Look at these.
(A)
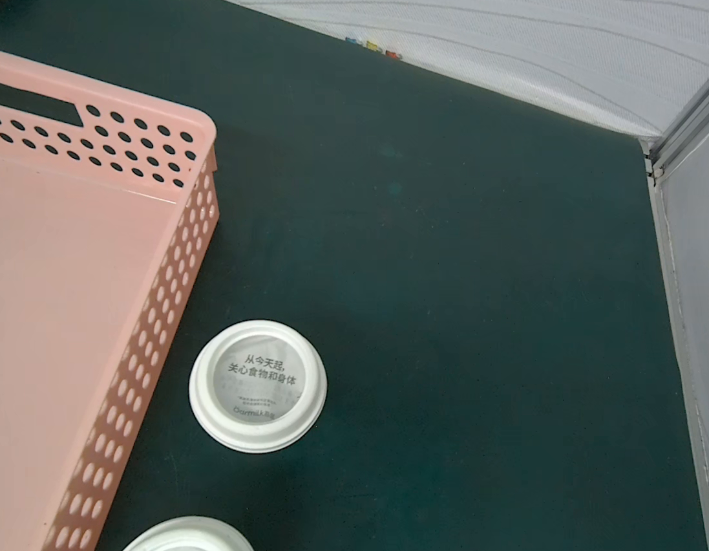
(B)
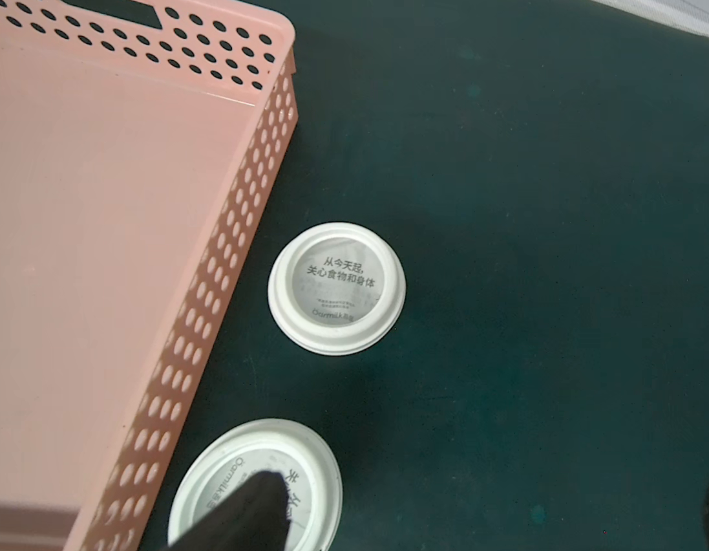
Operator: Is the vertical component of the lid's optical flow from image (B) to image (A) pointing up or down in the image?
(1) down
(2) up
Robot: (1) down
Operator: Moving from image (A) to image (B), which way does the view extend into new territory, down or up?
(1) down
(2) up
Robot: (1) down
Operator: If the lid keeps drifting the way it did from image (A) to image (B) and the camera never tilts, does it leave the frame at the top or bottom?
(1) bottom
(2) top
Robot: (2) top
